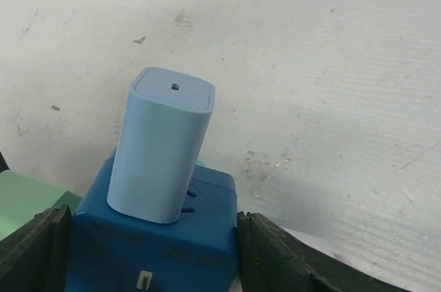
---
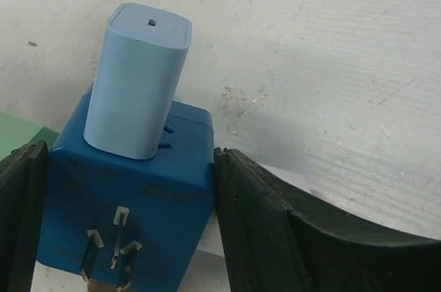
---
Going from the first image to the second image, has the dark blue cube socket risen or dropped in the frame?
risen
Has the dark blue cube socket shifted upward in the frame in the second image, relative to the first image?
yes
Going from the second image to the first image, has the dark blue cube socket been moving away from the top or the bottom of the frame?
the top
